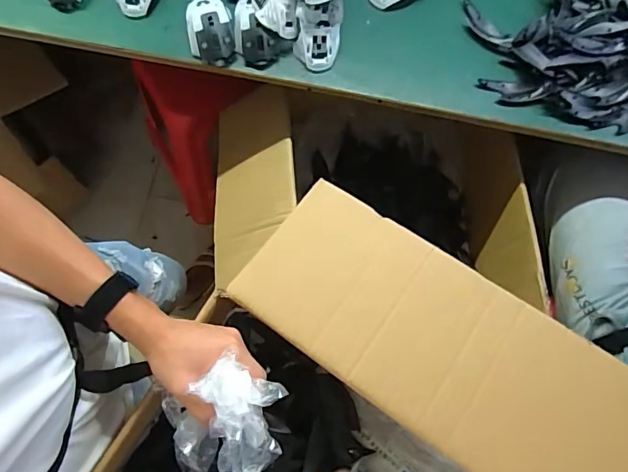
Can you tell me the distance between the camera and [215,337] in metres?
0.410

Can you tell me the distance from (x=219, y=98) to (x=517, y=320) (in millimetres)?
681

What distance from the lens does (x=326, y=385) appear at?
56.1cm

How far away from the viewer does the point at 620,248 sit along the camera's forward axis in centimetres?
73.9

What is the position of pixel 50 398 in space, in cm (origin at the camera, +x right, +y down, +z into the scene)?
(-21.4, 13.2, 34.3)

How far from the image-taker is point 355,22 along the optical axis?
2.418 feet

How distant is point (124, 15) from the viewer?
2.284 ft

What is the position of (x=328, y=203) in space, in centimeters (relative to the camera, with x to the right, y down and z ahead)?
(1.4, -3.6, 52.8)

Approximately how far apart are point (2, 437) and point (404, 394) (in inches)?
13.16

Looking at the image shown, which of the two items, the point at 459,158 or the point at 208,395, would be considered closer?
the point at 208,395

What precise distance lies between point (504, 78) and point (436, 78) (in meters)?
0.104

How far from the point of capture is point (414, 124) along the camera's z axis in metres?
0.952

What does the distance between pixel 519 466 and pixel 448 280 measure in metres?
0.181

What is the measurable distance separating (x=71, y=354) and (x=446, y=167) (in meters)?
0.783

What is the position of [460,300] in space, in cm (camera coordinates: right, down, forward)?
(14.8, 6.8, 47.9)

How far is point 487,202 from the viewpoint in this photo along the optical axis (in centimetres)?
92.8

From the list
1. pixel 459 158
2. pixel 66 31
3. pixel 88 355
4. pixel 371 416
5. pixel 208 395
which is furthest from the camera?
pixel 459 158

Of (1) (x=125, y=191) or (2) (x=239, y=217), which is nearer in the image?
(2) (x=239, y=217)

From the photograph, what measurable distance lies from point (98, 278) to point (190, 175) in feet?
2.686

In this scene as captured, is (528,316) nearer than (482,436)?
No

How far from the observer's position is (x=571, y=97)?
703 millimetres

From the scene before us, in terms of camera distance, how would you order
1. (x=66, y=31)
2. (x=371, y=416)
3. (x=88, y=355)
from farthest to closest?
(x=66, y=31)
(x=371, y=416)
(x=88, y=355)

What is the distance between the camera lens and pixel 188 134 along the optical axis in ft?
3.450
